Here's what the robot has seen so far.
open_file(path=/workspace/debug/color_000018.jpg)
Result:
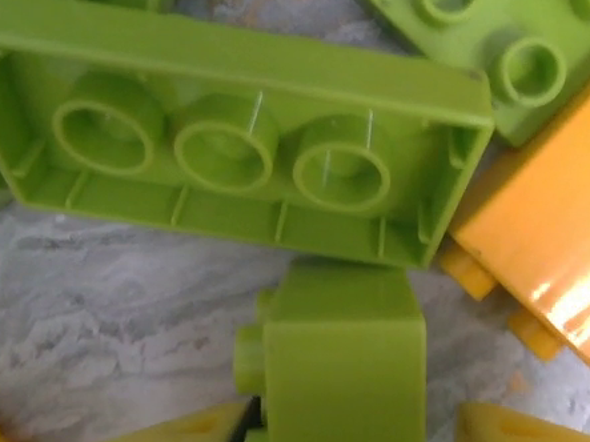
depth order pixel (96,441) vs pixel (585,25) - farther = pixel (96,441)
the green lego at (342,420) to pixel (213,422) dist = 2.7 cm
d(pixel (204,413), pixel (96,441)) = 3.1 cm
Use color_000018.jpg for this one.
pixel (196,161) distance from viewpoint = 7.4 cm
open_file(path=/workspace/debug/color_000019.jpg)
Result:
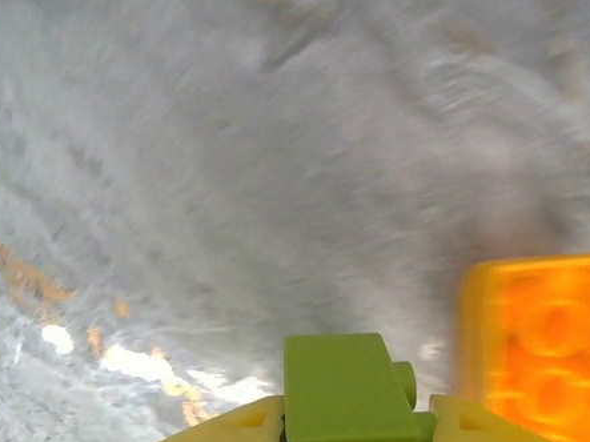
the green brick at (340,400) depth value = 7.8 cm
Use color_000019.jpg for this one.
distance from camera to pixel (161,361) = 12.3 cm
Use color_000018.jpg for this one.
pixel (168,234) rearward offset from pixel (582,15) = 2.3 cm
